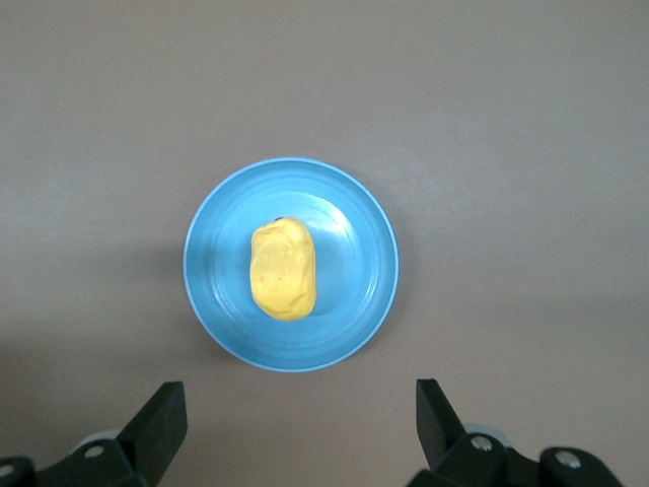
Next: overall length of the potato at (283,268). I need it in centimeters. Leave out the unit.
8.9
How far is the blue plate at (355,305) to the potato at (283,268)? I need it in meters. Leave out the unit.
0.085
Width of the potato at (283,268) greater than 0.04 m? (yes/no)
yes
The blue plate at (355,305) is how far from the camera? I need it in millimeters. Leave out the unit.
371
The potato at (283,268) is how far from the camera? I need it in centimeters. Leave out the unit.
33.0
